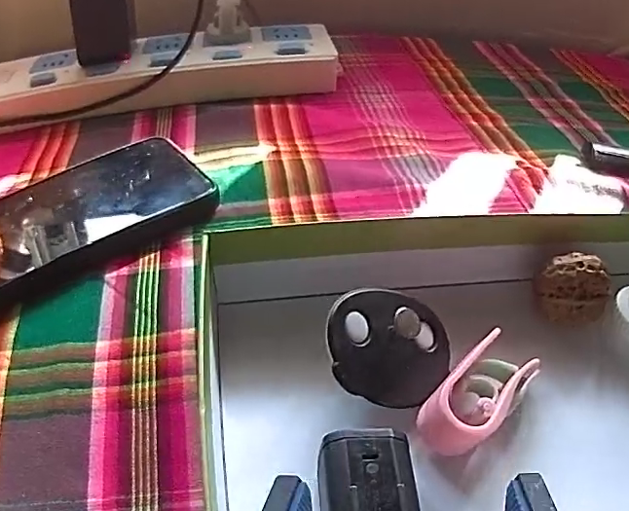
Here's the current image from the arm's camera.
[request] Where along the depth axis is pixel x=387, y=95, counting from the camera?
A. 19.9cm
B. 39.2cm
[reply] B.
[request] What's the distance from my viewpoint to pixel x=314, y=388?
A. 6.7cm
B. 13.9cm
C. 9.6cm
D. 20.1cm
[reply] D.
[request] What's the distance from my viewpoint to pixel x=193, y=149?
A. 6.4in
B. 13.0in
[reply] B.
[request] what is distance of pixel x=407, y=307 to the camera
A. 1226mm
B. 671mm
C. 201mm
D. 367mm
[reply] C.
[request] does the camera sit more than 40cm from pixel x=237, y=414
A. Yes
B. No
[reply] B.
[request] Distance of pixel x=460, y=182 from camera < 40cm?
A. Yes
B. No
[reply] A.
